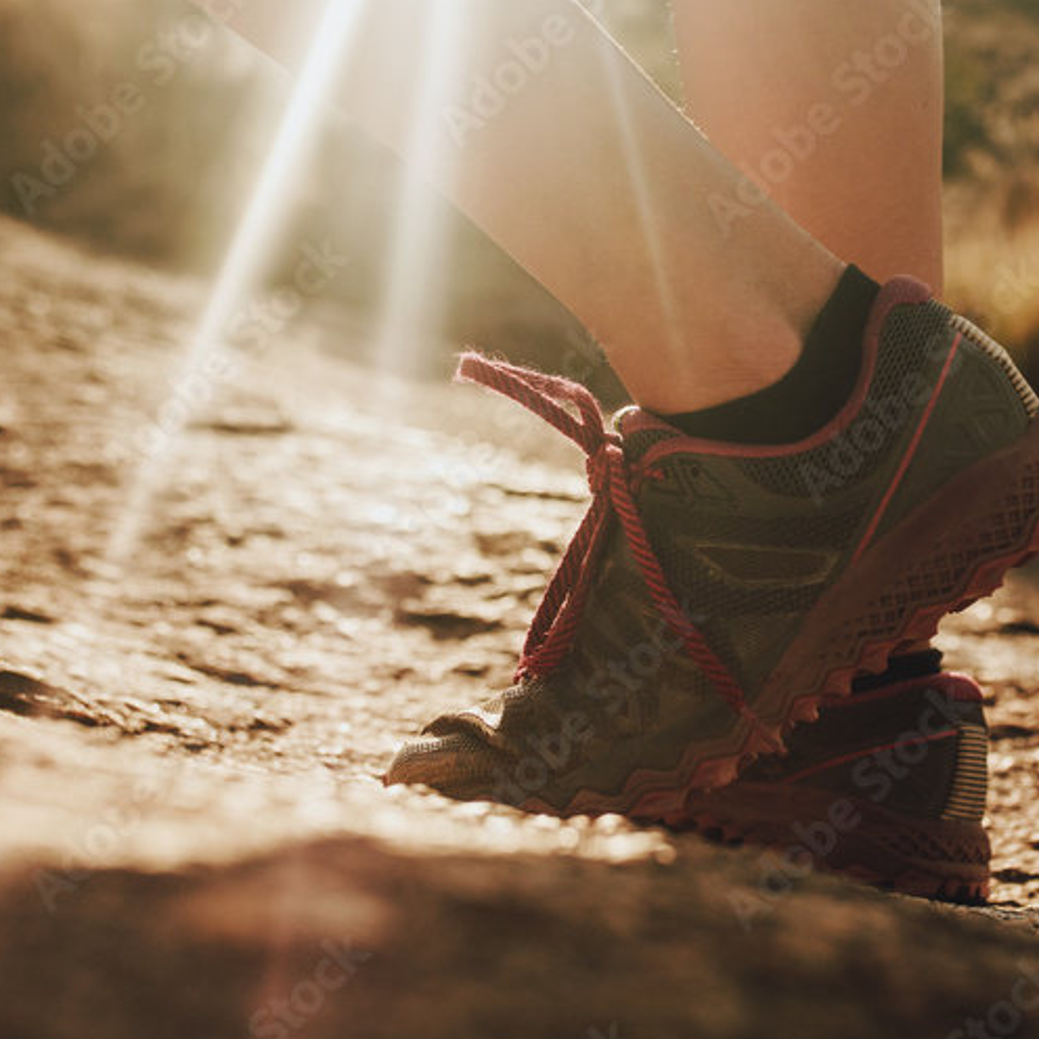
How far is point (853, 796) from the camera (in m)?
1.087
